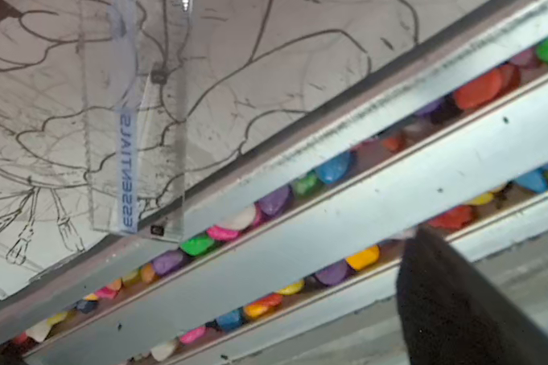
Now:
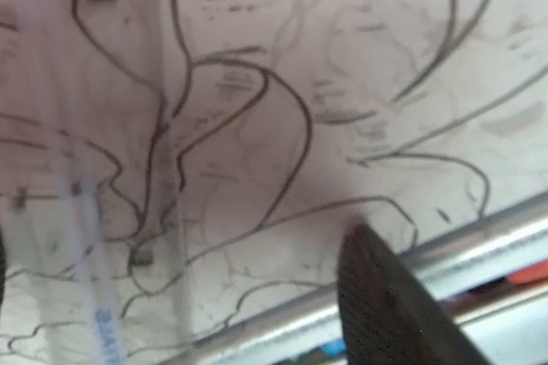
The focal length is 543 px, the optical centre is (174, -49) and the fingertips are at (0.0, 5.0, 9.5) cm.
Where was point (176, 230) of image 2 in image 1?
[190, 64]
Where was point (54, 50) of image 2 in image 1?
out of view
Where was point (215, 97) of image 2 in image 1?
out of view
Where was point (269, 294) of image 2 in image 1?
[268, 122]
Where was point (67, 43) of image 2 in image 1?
out of view
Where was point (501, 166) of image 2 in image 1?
out of view
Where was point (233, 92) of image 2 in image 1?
out of view
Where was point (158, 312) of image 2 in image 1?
[187, 137]
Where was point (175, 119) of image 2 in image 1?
out of view
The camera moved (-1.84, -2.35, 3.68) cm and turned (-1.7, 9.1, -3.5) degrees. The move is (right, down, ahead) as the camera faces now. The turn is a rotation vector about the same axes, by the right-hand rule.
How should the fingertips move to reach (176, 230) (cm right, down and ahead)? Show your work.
In image 1: (190, 64)
Lens distortion: small
With the camera's turn undone = (190, 64) rotated by (1.7, -9.1, 3.5) degrees = (97, 46)
Parallax in y = 46 - 230 = -184 px
Pixels from centre = 46 - (-49) = 95 px
Depth = (focal length × move down - pixels from centre × move ahead) / parallax = (543 × (-2.35) - 95 × 3.68) / (-184) = (-1276.05 - 349.6) / (-184) = -1625.65 / (-184) = 8.8 cm
Right of the camera ≈ 0.0 cm
Down from the camera ≈ 4.3 cm
From the fingertips = (right, down, depth) - fingertips = (0.0, 4.3, 8.8) - (0.0, 5.0, 9.5) = (0.0, -0.7, -0.7) cm
If I closed now, would that point be between the fingertips? yes
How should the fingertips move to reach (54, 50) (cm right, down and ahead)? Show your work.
In image 1: out of view, so can't triangulate
Estimated depth ≈ 7.7 cm
Right of the camera = (x - centre x) × depth / focal length = (54 - 174) × 7.7 / 543 = -1.7 cm
Down from the camera = (y - centre y) × depth / focal length = (50 - (-49)) × 7.7 / 543 = 1.4 cm
From the fingertips = (right, down, depth) - fingertips = (-1.7, 1.4, 7.7) - (0.0, 5.0, 9.5) = (-1.7, -3.6, -1.8) cm
If I closed now, would that point be between the fingertips? no
